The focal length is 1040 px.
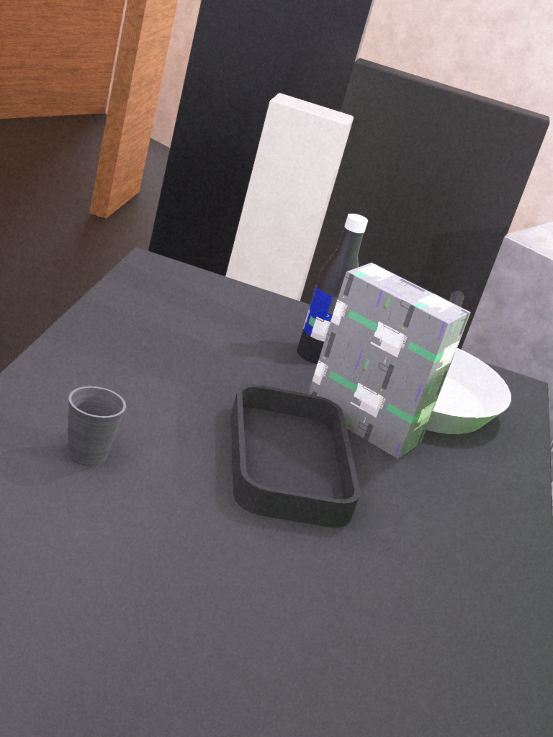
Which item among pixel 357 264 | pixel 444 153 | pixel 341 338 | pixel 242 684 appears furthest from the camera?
pixel 444 153

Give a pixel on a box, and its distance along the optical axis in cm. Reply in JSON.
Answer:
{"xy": [387, 356], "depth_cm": 136.8}

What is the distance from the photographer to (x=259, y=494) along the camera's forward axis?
1.20m

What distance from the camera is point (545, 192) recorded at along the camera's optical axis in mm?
3824

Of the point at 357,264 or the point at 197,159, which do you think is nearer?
the point at 357,264

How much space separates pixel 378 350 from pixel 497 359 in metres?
1.40

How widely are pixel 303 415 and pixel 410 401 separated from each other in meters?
0.15

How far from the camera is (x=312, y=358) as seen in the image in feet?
5.19

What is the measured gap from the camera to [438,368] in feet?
4.46

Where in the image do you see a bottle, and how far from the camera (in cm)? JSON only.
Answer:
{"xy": [330, 288], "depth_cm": 152.8}

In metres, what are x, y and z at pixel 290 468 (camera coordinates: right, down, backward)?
(0.018, 0.127, -1.310)

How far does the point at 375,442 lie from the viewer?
1.42 m

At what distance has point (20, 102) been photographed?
474.0 centimetres

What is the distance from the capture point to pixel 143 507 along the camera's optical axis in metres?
1.17

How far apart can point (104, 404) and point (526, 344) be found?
5.400 feet

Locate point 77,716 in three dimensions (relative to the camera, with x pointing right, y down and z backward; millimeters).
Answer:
(-171, 300, -895)

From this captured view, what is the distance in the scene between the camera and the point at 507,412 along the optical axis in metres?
1.61

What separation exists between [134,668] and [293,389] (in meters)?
0.61

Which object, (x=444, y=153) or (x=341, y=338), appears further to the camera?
(x=444, y=153)
